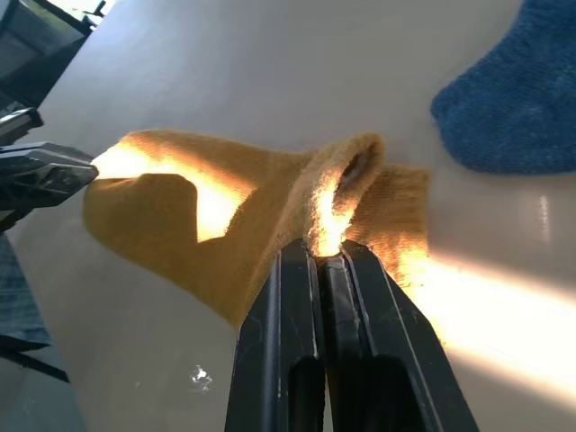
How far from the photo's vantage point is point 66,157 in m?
0.189

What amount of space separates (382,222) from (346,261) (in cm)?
4.1

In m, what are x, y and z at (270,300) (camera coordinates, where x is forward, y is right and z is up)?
(0.067, -0.002, -0.016)

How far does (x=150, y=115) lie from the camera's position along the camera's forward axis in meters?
0.371

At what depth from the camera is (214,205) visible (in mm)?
161

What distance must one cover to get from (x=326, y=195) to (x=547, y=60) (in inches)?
4.51

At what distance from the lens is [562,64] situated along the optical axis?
131mm

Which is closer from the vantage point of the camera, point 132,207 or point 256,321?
point 256,321

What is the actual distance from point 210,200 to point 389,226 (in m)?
0.083

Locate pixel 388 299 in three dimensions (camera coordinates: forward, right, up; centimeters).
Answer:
(6.7, 2.0, -1.6)

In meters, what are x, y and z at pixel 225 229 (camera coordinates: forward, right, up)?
(0.156, -0.026, -0.006)

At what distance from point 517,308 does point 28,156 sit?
0.779 ft

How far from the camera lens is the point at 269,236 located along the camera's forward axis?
0.140 m

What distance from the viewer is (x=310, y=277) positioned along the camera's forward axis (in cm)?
7.2

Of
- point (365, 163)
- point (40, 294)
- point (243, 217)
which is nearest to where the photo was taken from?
point (365, 163)

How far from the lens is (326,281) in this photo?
7.4 centimetres

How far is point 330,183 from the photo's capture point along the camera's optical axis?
94 mm

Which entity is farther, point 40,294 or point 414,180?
point 40,294

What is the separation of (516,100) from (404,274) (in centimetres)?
9.0

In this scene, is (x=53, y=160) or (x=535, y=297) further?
(x=53, y=160)

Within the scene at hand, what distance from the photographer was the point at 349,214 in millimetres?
99

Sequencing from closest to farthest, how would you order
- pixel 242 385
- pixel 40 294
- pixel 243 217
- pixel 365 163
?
pixel 242 385
pixel 365 163
pixel 243 217
pixel 40 294
